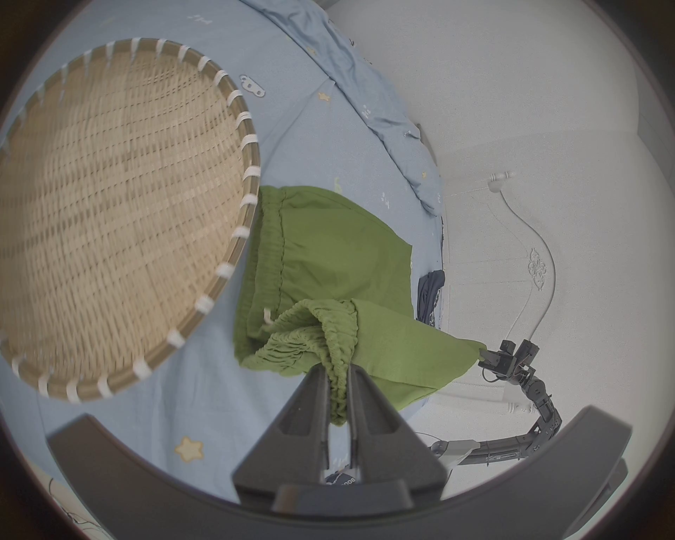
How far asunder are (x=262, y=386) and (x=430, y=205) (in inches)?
36.00

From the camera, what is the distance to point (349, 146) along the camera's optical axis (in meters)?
0.373

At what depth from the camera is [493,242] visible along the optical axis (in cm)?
85.4

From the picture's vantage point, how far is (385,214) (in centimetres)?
47.0

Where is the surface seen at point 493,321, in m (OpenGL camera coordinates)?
(0.798, -0.265, -0.733)

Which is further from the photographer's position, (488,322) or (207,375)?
(488,322)

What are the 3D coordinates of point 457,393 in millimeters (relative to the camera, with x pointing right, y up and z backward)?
(618, -636, -714)

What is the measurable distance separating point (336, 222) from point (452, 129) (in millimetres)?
1695

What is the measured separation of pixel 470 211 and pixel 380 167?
927 millimetres

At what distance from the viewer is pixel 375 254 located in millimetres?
374

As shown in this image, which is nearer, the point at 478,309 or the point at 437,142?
the point at 478,309

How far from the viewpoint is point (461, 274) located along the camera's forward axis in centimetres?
93.7

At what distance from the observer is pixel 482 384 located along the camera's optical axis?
2.150 feet

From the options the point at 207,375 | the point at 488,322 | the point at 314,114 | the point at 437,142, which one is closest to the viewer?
the point at 207,375

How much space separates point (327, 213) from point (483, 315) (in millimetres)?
980

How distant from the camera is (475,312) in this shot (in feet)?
2.668

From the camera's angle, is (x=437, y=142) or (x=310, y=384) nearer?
(x=310, y=384)

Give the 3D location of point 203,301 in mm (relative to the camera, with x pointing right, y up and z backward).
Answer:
(-80, -19, -93)

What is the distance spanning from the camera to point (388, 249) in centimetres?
43.2

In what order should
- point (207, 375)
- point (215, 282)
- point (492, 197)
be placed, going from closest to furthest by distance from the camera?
point (215, 282), point (207, 375), point (492, 197)

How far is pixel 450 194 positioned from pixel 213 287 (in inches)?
59.01

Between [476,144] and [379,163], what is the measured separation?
153.1 centimetres

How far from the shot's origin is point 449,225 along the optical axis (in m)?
1.089
